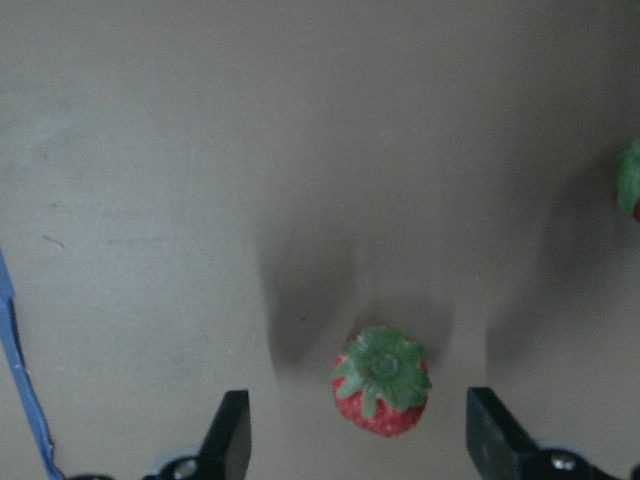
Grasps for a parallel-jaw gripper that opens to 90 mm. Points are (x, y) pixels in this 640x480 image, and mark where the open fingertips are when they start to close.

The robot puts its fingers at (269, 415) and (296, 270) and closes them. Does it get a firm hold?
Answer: No

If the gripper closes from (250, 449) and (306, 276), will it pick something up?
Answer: No

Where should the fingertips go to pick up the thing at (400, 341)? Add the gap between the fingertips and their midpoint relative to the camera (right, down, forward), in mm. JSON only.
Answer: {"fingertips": [[301, 382], [456, 349]], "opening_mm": 53, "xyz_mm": [19, 42, 155]}

